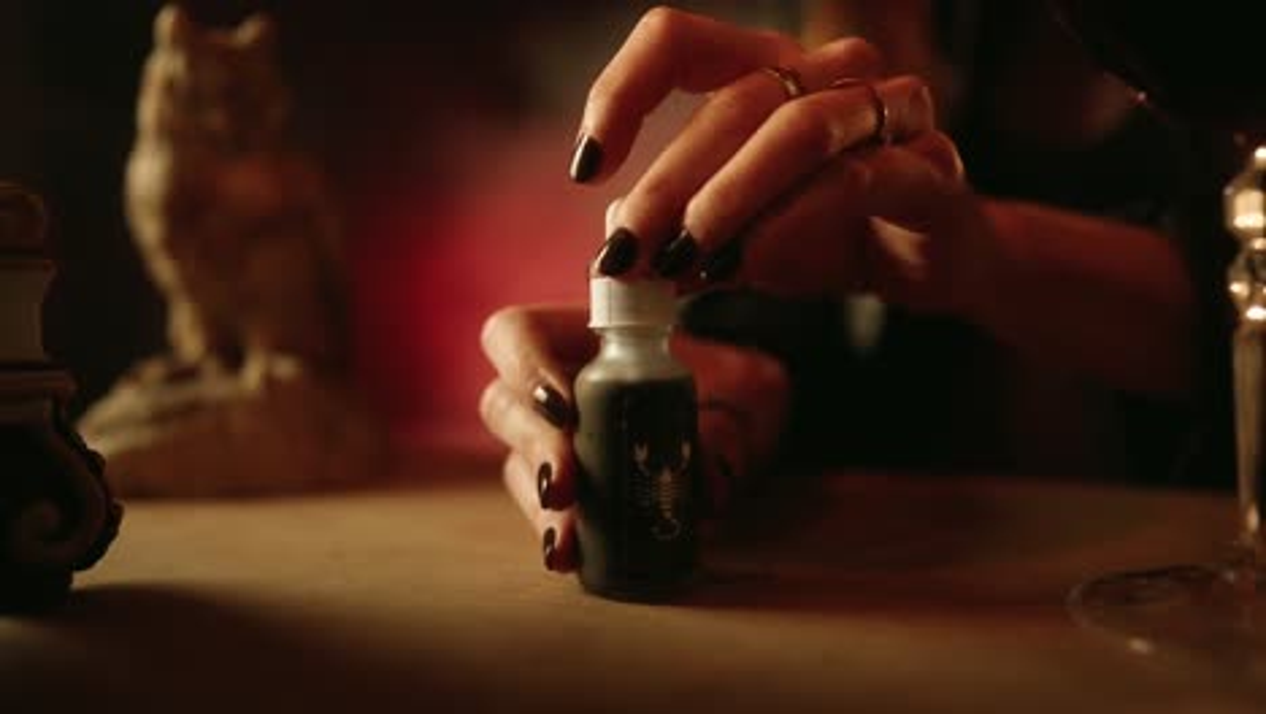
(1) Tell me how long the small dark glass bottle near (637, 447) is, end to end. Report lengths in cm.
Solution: around 8.6 centimeters
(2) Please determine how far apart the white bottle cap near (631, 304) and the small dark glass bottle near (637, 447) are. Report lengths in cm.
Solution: around 3.9 centimeters
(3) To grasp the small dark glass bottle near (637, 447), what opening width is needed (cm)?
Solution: around 3.2 centimeters
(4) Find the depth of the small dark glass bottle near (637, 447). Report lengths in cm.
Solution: around 47.0 centimeters
